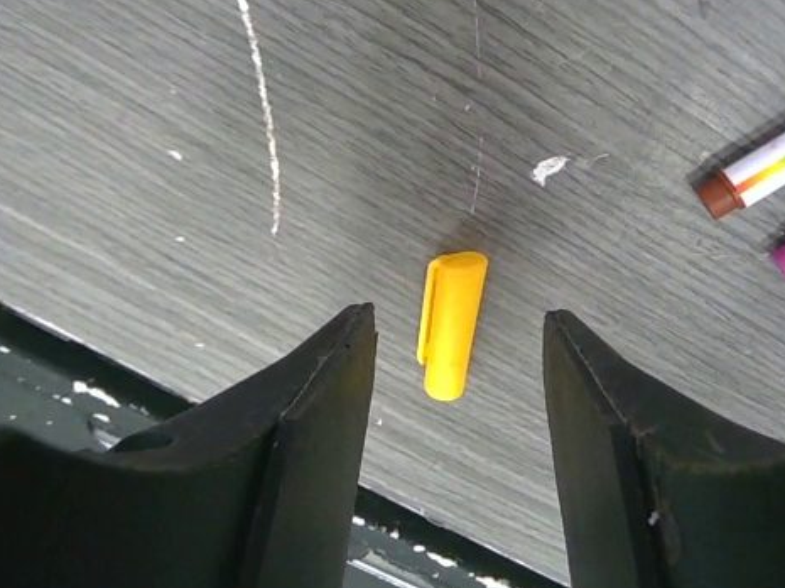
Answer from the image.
Operator: What's the depth of the yellow pen cap at pixel 451,293 in this frame, in inches? No need to be exact. Spell it out.
Robot: seven inches
